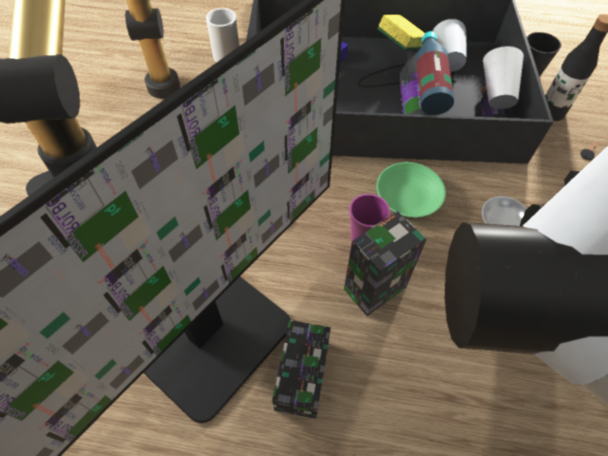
**Tell me the distance from the viewpoint to the cup at pixel x=452, y=42.
[1] 110.3 centimetres
[2] 55.9 centimetres**
[1]

**Check: the bottle at pixel x=434, y=76 nearer than 50 centimetres to camera?
[1] No
[2] Yes**
[1]

**I'm trying to tell which is farther from the camera, the box at pixel x=382, y=262 or the spot at x=215, y=51.
[1] the spot at x=215, y=51
[2] the box at pixel x=382, y=262**
[1]

**Give the depth of the spot at x=59, y=233 relative to the camera.
[1] 38.6 centimetres
[2] 27.3 centimetres
[3] 19.3 centimetres
[4] 13.7 centimetres**
[1]

**Distance from the cup at pixel x=452, y=42 to the bottle at pixel x=434, y=76?
[1] 22.7 centimetres
[2] 46.8 centimetres**
[1]

**What's the range from the camera to the mug at pixel x=223, y=33?
[1] 187.6 centimetres
[2] 109.7 centimetres**
[2]

**Between the mug at pixel x=223, y=33 and the spot at x=142, y=172, how far is it?
[1] 129.1 centimetres
[2] 78.0 centimetres**
[2]

**What distance is the spot at x=200, y=353 from the camera at?
[1] 77.4 centimetres
[2] 39.9 centimetres**
[1]

